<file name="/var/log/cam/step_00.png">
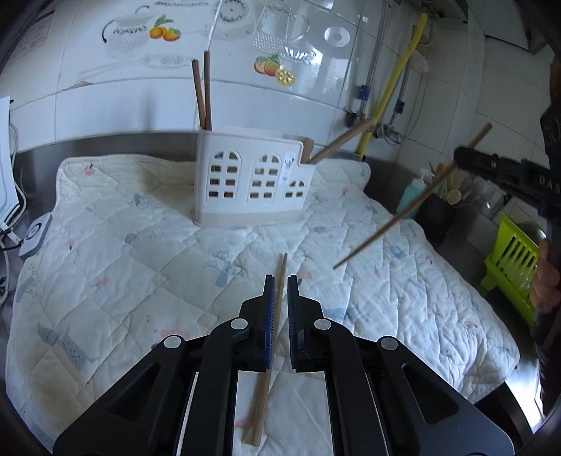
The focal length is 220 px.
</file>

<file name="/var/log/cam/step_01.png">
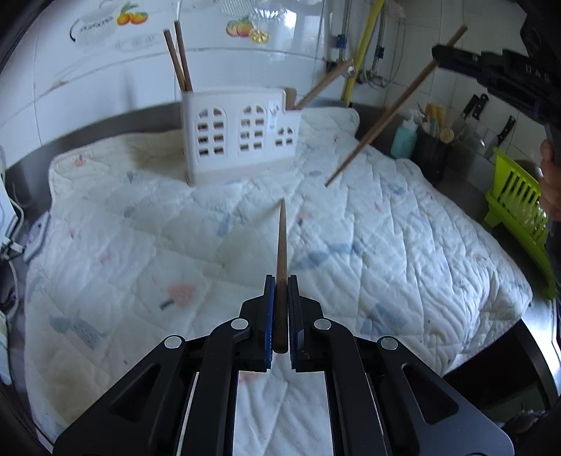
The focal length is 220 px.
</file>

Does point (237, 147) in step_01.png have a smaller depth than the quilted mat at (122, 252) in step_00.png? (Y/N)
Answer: N
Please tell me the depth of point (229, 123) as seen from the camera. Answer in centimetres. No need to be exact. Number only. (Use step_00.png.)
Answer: 40
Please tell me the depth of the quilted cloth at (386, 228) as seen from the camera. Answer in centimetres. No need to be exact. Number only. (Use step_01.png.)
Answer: 28
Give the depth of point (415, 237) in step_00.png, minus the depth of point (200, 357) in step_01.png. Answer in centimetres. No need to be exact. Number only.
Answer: 37
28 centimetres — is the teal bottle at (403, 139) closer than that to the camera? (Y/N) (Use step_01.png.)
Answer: N
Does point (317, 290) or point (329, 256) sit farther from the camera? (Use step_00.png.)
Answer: point (329, 256)
